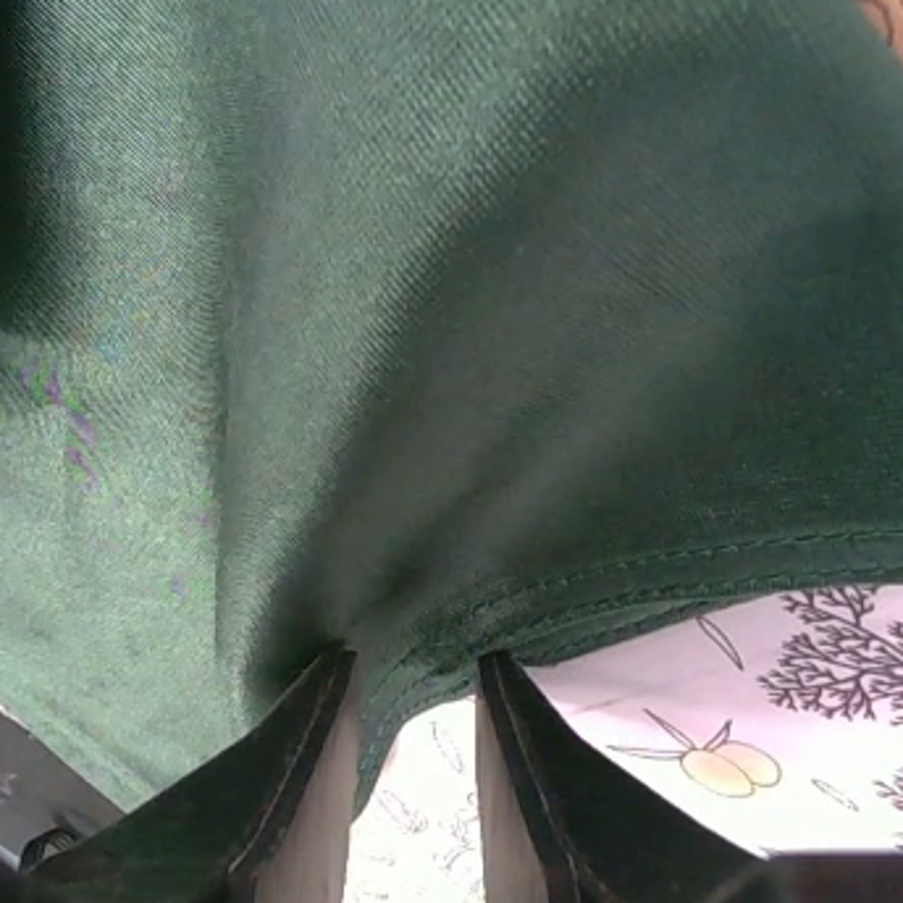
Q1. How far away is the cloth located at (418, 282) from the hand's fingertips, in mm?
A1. 69

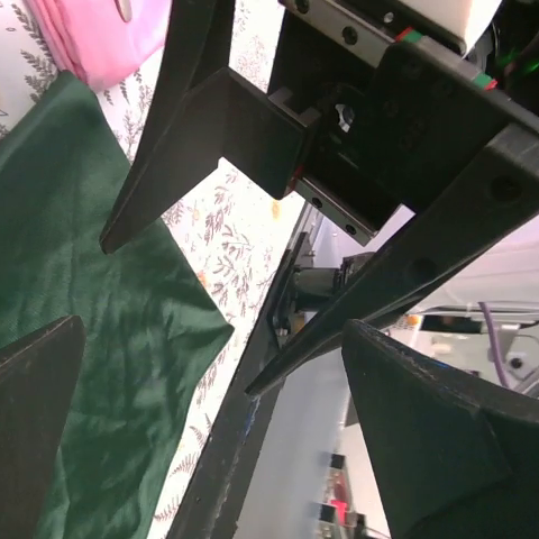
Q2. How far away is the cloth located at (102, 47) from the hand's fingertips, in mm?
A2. 195

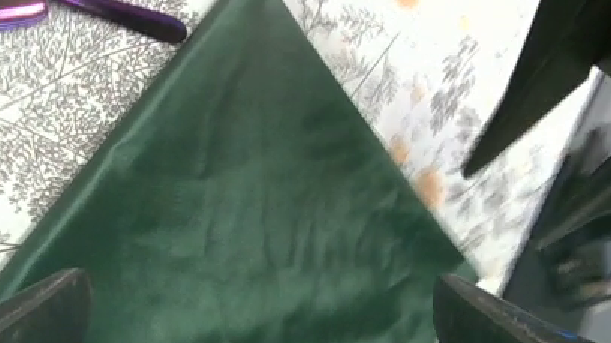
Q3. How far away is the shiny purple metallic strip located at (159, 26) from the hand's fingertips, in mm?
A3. 143

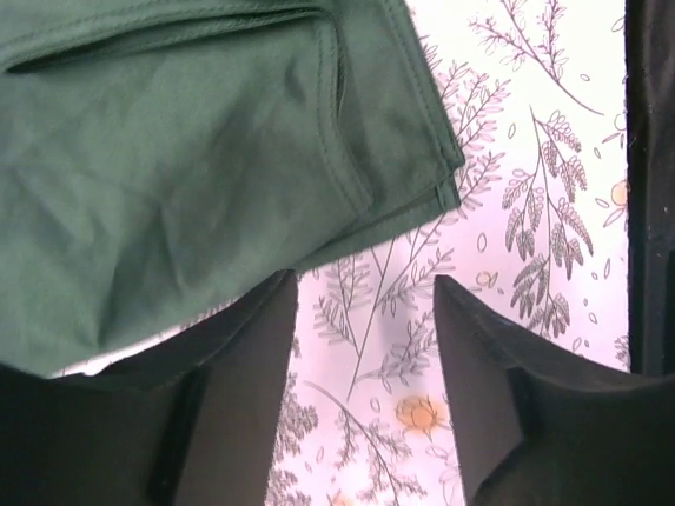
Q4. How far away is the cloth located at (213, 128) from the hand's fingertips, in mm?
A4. 87

